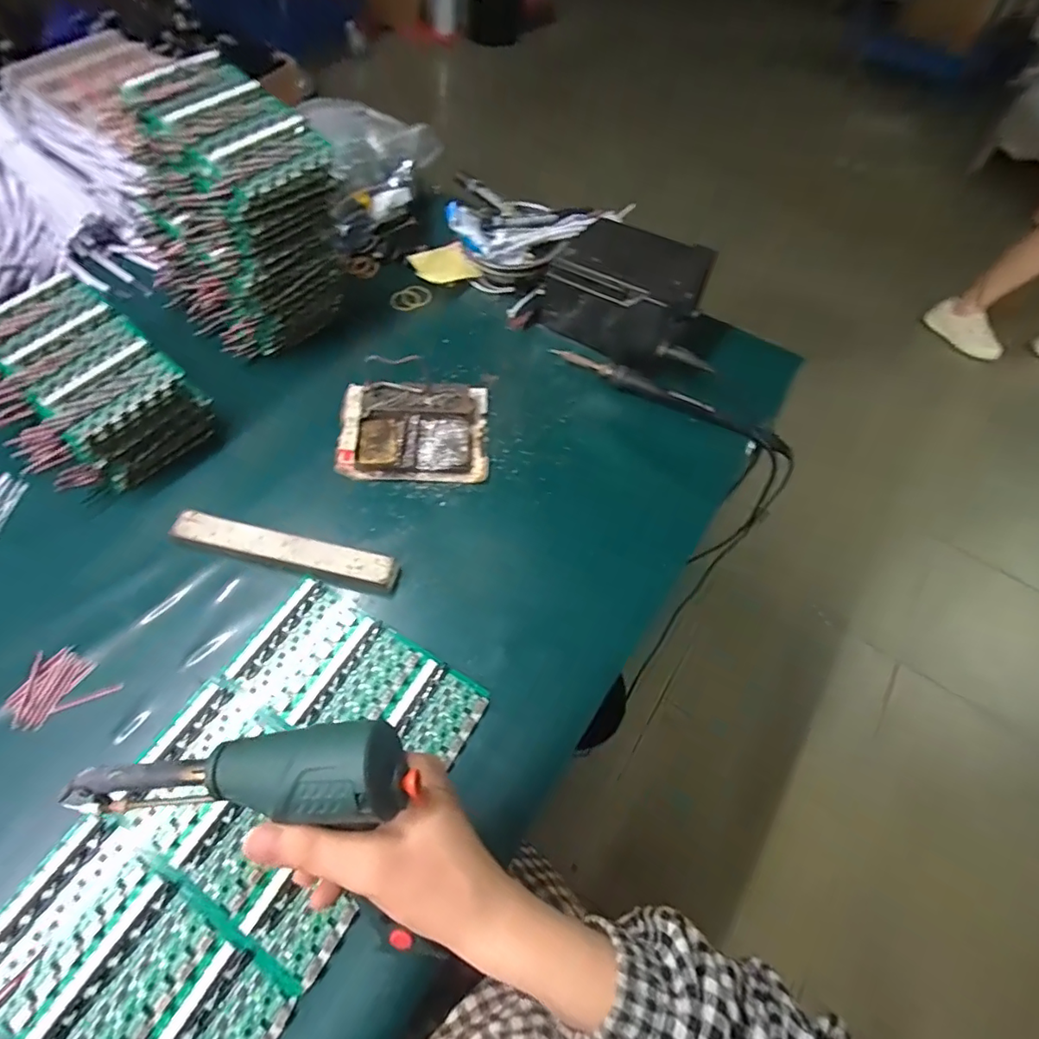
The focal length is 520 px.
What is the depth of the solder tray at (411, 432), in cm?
52.3
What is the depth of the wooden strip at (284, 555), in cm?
45.4
